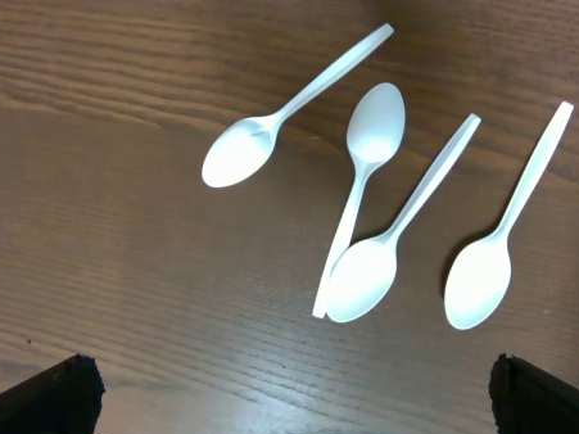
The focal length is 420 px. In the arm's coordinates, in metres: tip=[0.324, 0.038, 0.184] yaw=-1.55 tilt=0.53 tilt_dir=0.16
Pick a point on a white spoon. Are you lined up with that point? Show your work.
White spoon: at (362, 275)
Where the gripper would land: (312, 299)
Offset right in the image ≈ 0.034 m
Offset up in the image ≈ 0.017 m
Image right, in the arm's axes = (cos(yaw), sin(yaw)) = (cos(-1.55), sin(-1.55)) = (0.021, -1.000)
Image up, in the arm's axes = (-sin(yaw), cos(yaw)) = (1.000, 0.021)
Move = offset right * image right + offset up * image up = 0.034 * (0.021, -1.000) + 0.017 * (1.000, 0.021) = (0.018, -0.034) m
New position = tip + move = (0.324, 0.038) + (0.018, -0.034) = (0.342, 0.004) m
Distance to move = sqrt(0.018^2 + (-0.034)^2) = 0.038 m
Lined up (within 0.02 m)? 0.038 >= 0.02, so no
